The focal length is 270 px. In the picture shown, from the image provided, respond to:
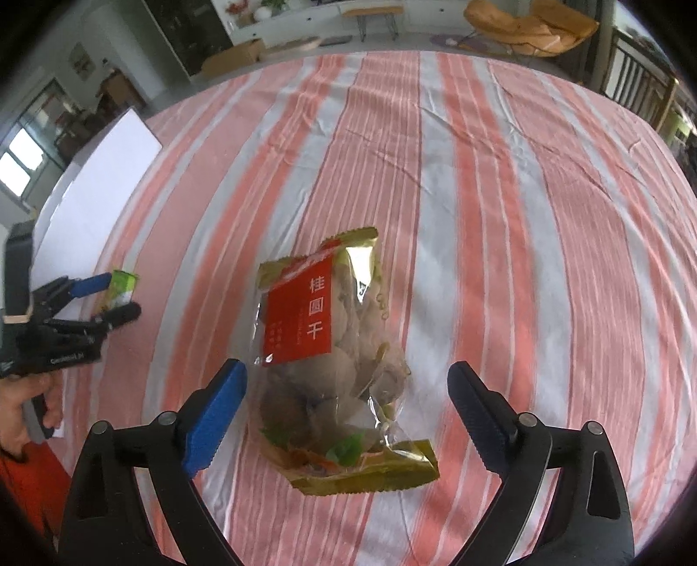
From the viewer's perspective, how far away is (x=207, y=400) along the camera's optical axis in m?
0.08

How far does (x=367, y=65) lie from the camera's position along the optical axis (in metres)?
0.29

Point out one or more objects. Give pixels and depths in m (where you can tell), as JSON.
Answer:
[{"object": "red label", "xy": [301, 322]}, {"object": "green packet", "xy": [122, 285], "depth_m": 0.207}]

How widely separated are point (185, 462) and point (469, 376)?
0.10 meters

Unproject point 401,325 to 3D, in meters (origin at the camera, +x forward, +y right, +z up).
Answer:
(0.150, 0.032, -0.021)

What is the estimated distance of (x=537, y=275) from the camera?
0.14 metres

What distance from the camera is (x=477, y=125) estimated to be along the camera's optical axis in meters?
0.20

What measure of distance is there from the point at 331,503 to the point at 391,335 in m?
0.11

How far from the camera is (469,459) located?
112 mm

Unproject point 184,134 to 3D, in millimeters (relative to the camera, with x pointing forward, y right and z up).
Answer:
(324, -259, 247)

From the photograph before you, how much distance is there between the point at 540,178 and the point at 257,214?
24.0 centimetres

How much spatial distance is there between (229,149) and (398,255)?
0.24 metres

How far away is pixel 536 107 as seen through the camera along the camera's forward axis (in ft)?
0.67

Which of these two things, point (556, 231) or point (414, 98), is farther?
point (414, 98)

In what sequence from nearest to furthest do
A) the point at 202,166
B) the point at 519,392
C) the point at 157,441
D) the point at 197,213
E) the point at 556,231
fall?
the point at 157,441 < the point at 519,392 < the point at 556,231 < the point at 197,213 < the point at 202,166

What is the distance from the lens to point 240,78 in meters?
0.38

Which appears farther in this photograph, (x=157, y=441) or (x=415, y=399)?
(x=415, y=399)

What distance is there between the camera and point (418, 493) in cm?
11.0
